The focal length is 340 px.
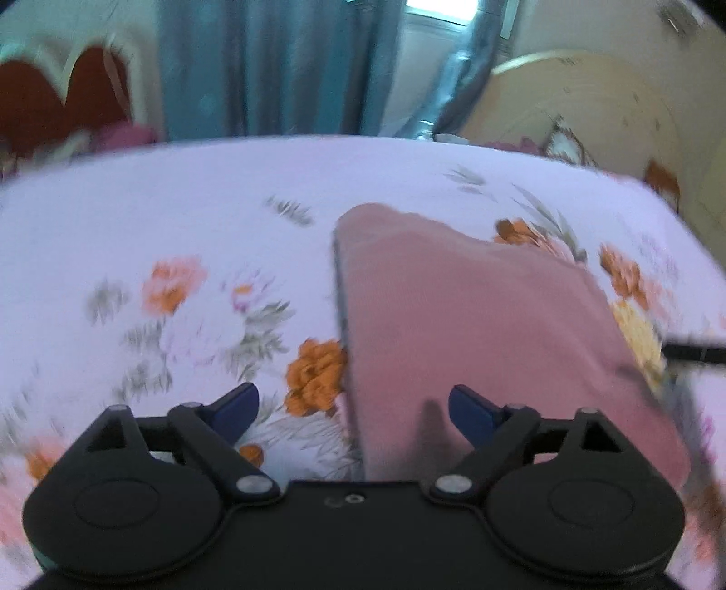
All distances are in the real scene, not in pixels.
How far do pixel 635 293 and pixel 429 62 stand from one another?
1155 millimetres

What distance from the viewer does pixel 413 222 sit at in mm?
280

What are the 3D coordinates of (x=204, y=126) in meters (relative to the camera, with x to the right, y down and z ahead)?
(-0.553, -0.667, 1.017)

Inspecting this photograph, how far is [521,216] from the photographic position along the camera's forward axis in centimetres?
34.7

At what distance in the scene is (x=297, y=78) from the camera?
964mm

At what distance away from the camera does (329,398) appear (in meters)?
0.185

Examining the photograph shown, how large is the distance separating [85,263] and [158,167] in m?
0.168

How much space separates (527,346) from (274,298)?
18.1cm

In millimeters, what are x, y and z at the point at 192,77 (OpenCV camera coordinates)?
(-570, -807, 874)

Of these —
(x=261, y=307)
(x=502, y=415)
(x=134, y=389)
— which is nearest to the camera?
(x=502, y=415)

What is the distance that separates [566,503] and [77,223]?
411mm

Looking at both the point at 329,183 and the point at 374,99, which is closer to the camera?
the point at 329,183

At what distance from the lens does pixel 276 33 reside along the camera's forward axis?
830 mm

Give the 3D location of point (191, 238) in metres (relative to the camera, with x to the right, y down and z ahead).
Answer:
(-0.138, -0.059, 0.256)

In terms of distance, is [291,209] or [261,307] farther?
[291,209]

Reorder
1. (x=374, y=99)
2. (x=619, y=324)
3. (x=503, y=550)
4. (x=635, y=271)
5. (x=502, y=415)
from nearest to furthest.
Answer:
(x=503, y=550) < (x=502, y=415) < (x=619, y=324) < (x=635, y=271) < (x=374, y=99)

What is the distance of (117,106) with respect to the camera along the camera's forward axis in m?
0.888

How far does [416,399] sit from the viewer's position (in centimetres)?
18.3

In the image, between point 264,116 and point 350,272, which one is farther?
point 264,116

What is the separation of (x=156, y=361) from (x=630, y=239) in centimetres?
58.8

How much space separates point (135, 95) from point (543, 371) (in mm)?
1470

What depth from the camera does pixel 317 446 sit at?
0.165 meters

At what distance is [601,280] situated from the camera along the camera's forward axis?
29.7 centimetres
